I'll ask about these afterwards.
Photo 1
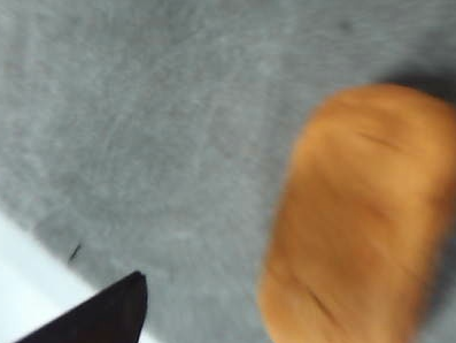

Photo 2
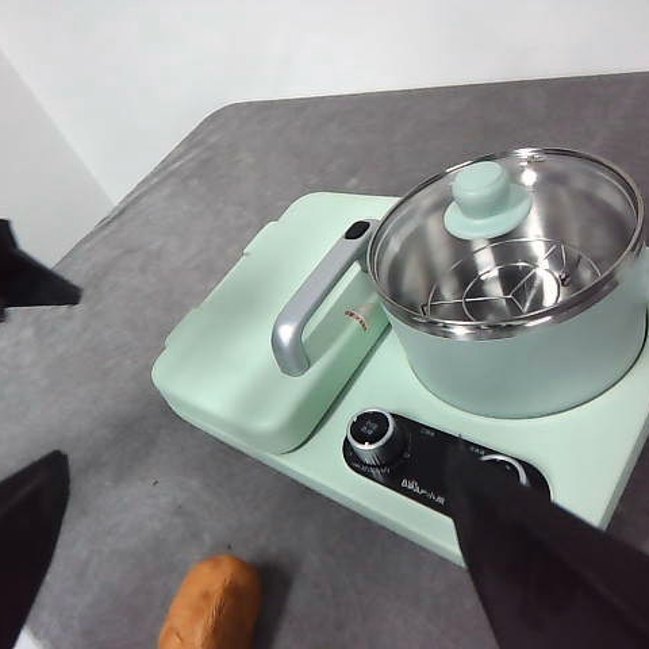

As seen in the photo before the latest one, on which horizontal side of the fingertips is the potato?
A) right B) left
A) right
